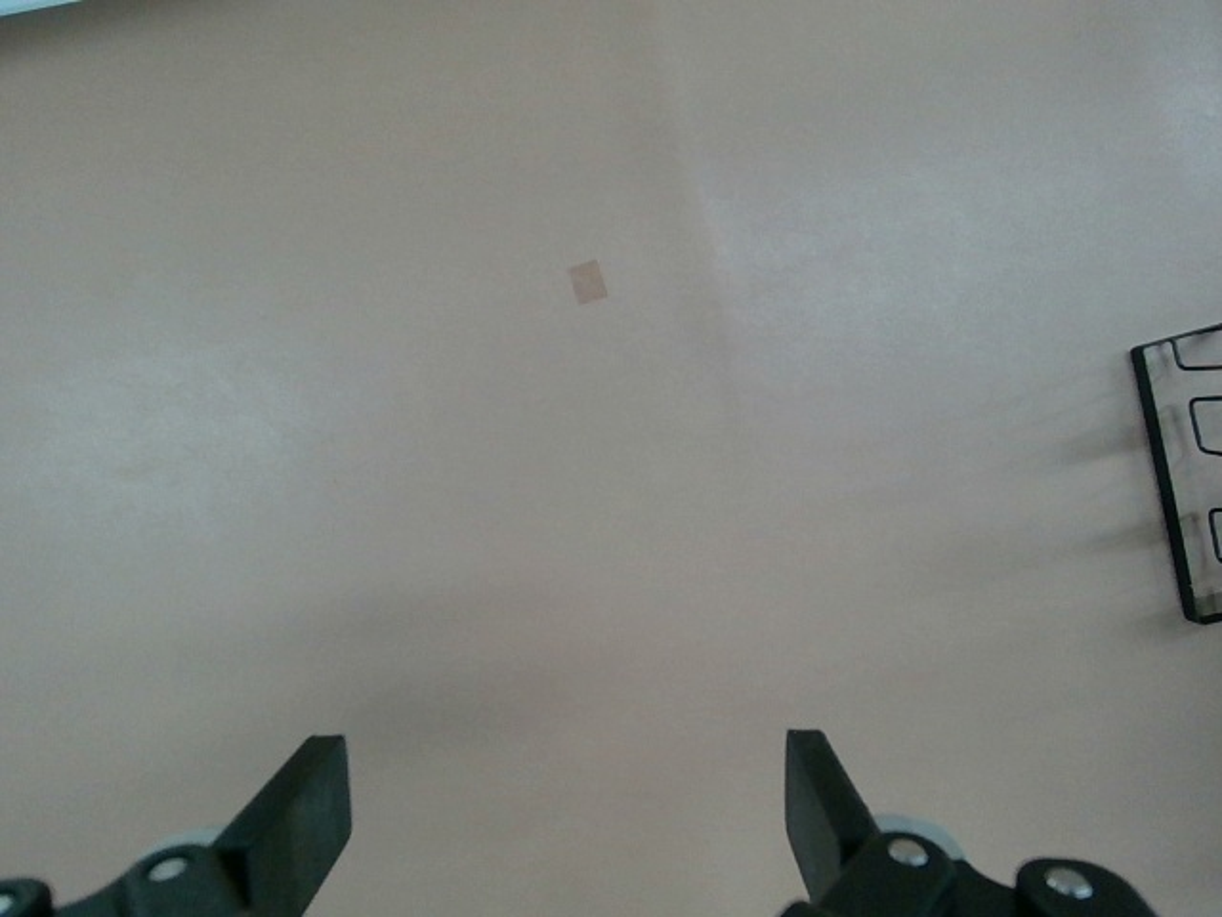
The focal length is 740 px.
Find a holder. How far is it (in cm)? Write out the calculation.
Location: (1184, 476)
Edge pixels: (1176, 335), (1176, 587)
Size in the image = 587 - 335 = 252 px
Actual size ~ 19.9 cm
Depth = focal length * actual size / size in the image = 740 * 19.9 / 252 = 58.4 cm
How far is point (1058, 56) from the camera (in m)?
0.56
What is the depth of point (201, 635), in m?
0.59
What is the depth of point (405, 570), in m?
0.59
